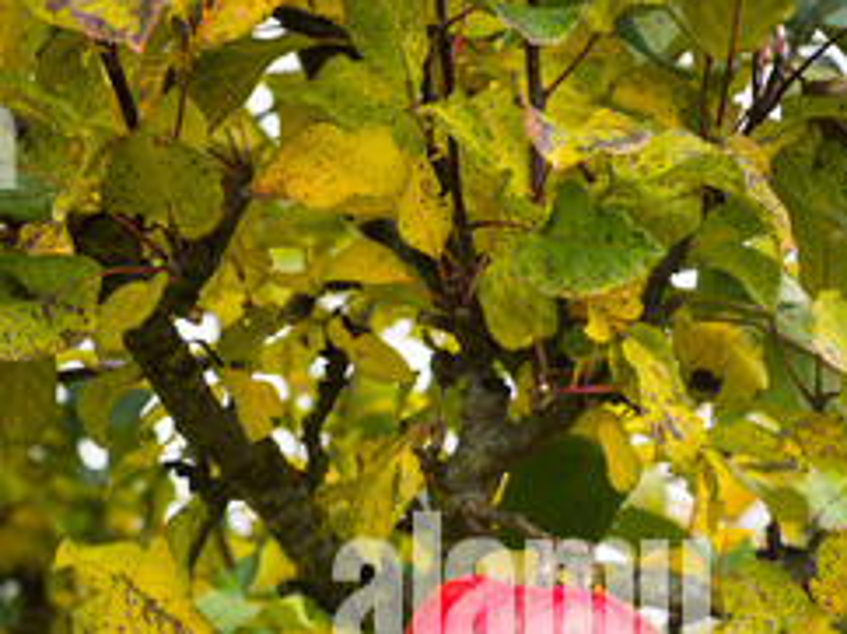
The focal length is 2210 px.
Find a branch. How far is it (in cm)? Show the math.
Position in the image: (225, 425)
Endpoints: (183, 253), (327, 611)
Apparent size = √((327 - 183)² + (611 - 253)²) = 386 px
Physical size ≈ 12.4 cm
Distance from the camera = focal length × physical size / apparent size = 2210 × 12.4 / 386 = 71.0 cm
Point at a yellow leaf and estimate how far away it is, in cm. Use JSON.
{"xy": [138, 600], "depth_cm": 69.5}
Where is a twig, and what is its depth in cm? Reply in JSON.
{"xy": [533, 1], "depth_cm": 61.3}
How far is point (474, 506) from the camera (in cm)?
66.1
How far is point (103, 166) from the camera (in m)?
0.62
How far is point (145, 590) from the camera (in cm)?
70.2
